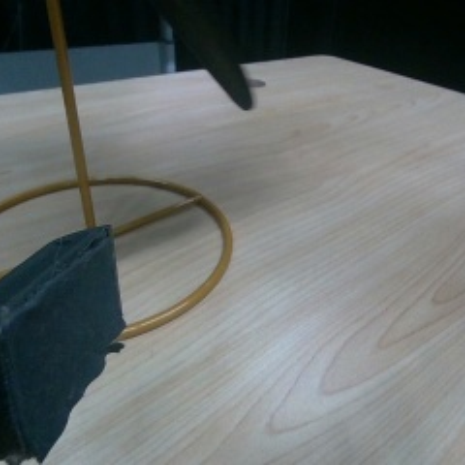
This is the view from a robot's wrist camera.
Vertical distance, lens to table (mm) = 152
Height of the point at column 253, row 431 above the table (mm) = 0
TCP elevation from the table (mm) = 83
